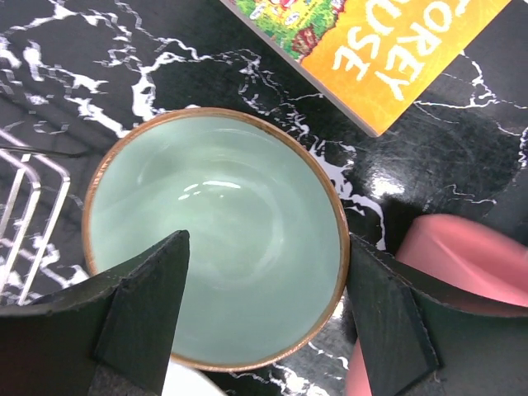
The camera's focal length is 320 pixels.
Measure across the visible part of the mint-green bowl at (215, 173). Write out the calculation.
Physical size ≈ 11.6 cm
Opposite edges: (126, 136), (315, 334)
Size in the image = √((315 - 126)² + (334 - 136)²) = 274 px
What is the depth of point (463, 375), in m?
0.062
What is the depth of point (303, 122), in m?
0.185
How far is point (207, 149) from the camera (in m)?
0.149
